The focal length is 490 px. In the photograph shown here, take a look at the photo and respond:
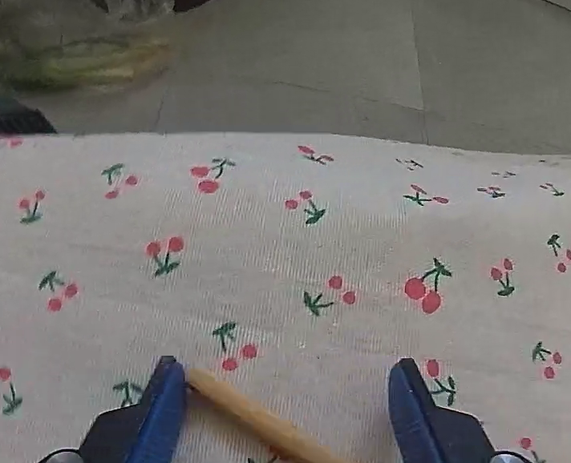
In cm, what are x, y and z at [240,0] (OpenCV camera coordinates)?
(-6.3, -32.6, 64.2)

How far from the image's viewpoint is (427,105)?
579mm

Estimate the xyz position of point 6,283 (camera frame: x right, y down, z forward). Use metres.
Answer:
(-0.084, 0.015, 0.132)

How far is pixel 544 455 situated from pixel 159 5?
21.84 inches

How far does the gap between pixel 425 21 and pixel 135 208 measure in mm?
662

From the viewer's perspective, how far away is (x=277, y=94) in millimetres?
553

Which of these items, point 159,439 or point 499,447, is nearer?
point 159,439

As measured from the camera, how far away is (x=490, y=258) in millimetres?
153

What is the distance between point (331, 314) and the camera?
137mm

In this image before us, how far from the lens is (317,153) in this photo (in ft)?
0.547

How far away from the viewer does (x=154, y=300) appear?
0.438 feet

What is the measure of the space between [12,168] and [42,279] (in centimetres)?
4.6

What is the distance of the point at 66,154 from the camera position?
0.156 m

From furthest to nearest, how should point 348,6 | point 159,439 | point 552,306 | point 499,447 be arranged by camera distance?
point 348,6, point 552,306, point 499,447, point 159,439

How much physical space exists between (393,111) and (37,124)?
389mm

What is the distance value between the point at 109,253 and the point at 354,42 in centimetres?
56.4

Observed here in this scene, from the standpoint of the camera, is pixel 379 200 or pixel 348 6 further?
pixel 348 6

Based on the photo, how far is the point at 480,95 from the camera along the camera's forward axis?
1.982 ft

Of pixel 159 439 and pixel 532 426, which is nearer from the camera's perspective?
pixel 159 439

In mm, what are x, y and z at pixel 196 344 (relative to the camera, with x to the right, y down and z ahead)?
(-24, 30, 129)

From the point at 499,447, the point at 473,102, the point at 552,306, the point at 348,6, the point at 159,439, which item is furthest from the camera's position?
the point at 348,6

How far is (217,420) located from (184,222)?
0.059m

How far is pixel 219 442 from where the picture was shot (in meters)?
0.116
